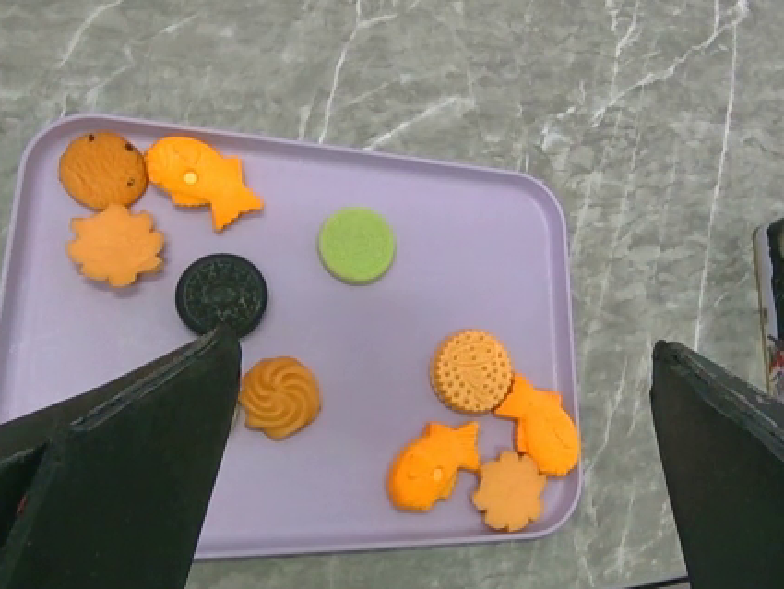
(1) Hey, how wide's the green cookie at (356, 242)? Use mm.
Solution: 43 mm
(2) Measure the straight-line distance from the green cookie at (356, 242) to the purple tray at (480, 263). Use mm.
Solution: 79 mm
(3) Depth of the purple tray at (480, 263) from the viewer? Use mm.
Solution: 448 mm
